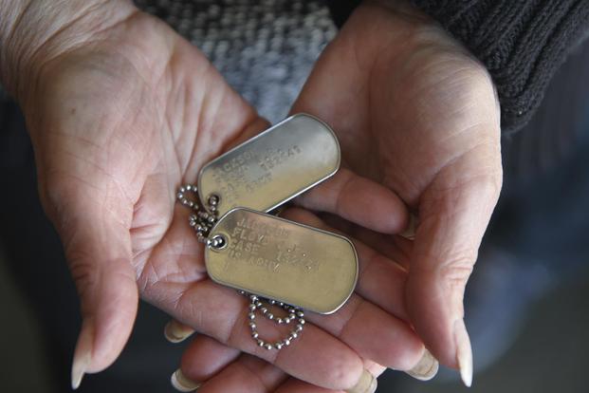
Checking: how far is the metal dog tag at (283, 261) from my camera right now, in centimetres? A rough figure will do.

35 cm

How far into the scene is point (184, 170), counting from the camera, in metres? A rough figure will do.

0.38 m

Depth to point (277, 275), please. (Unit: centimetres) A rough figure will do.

35 cm

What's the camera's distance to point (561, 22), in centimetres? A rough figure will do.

38 cm

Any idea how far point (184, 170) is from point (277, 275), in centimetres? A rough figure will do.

6 cm

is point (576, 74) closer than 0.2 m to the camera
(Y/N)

N

